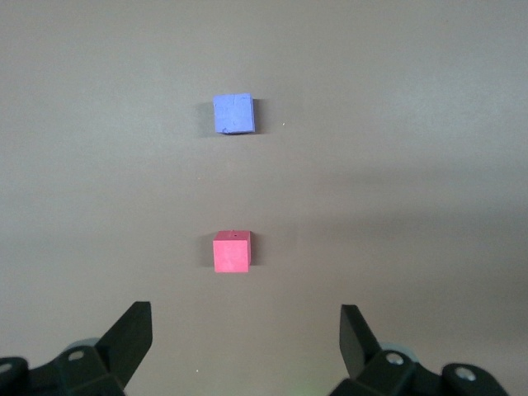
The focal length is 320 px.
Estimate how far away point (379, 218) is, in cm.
59.6
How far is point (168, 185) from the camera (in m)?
0.60
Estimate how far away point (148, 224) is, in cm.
61.2
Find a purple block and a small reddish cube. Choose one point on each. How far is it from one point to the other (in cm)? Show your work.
Purple block: pixel (233, 109), depth ≈ 51.4 cm
Small reddish cube: pixel (232, 245), depth ≈ 55.5 cm
Offset across the image ≈ 22.4 cm
Depth offset = 55.5 - 51.4 = 4.1 cm
Straight-line distance = √(offset across the image² + depth offset²) = √(22.4² + 4.1²) = 22.8 cm
